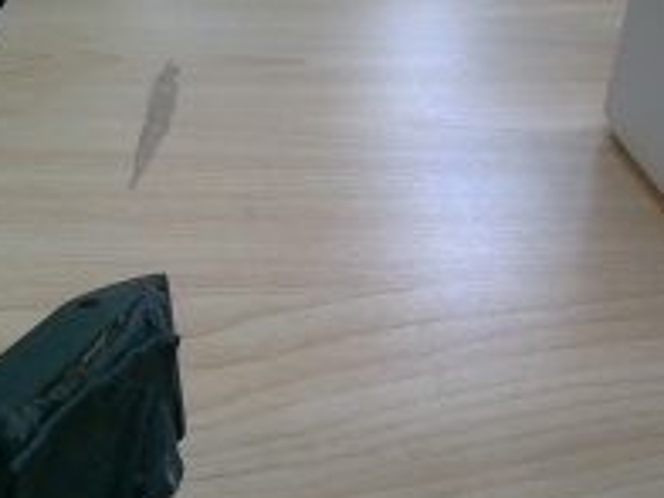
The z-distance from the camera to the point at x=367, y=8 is 369mm.
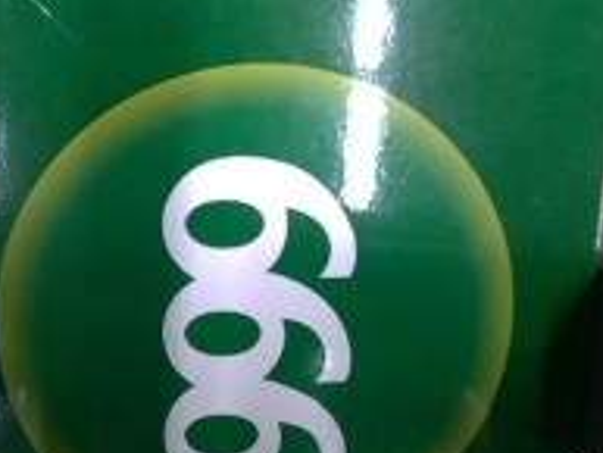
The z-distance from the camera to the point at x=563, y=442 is 88mm.
